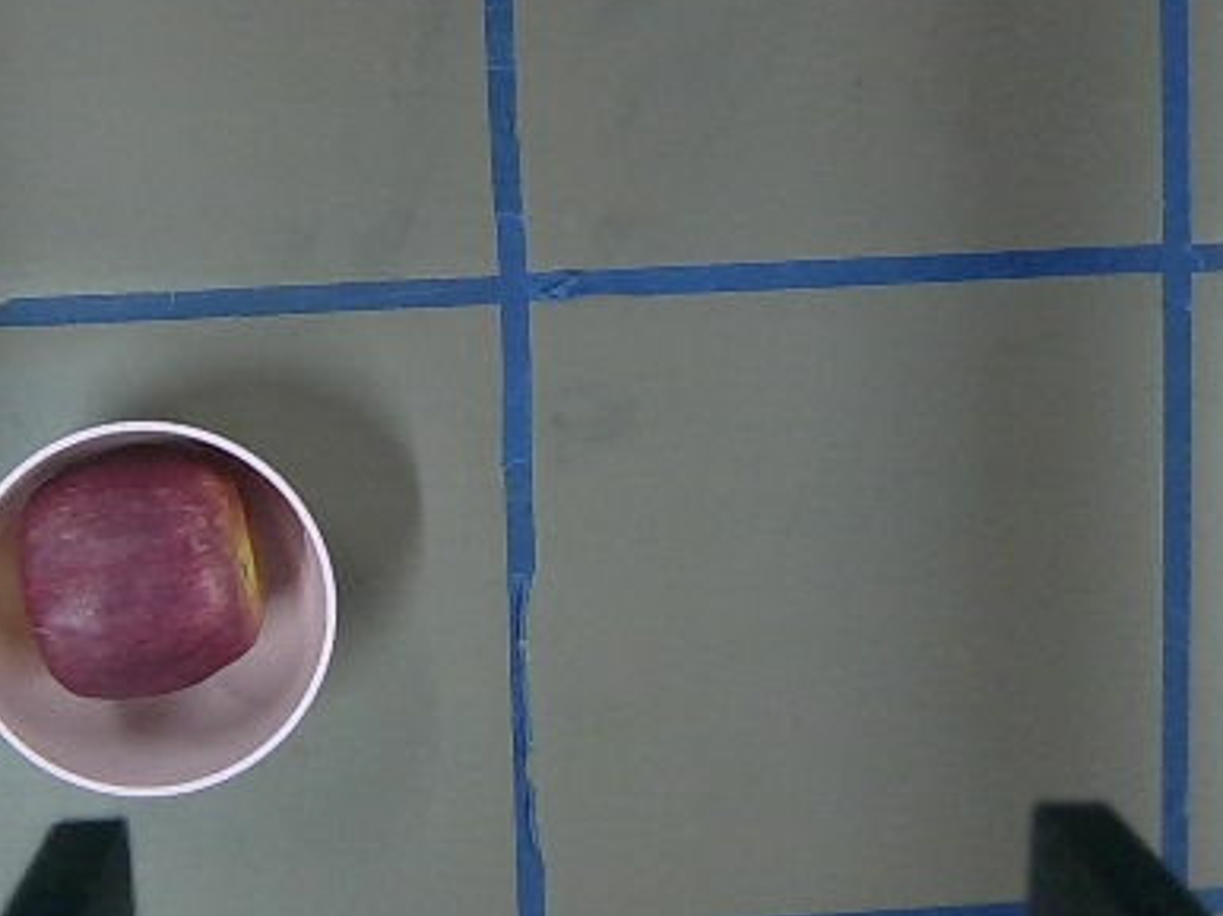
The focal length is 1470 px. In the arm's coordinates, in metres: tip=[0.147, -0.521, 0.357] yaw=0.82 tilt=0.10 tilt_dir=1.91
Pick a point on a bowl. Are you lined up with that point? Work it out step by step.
Bowl: pixel (175, 743)
Where the gripper would land: (459, 469)
Offset right in the image ~ -0.096 m
Offset up in the image ~ -0.084 m
Image right, in the arm's axes = (cos(yaw), sin(yaw)) = (cos(0.82), sin(0.82)) = (0.682, 0.731)
Image up, in the arm's axes = (-sin(yaw), cos(yaw)) = (-0.731, 0.682)
Move = offset right * image right + offset up * image up = -0.096 * (0.682, 0.731) + (-0.084) * (-0.731, 0.682) = (-0.004, -0.127) m
Target = tip + move = (0.147, -0.521) + (-0.004, -0.127) = (0.143, -0.648) m
Length of the move = sqrt((-0.004)**2 + (-0.127)**2) = 0.127 m
Lined up (within 0.02 m)? 0.127 >= 0.02, so no
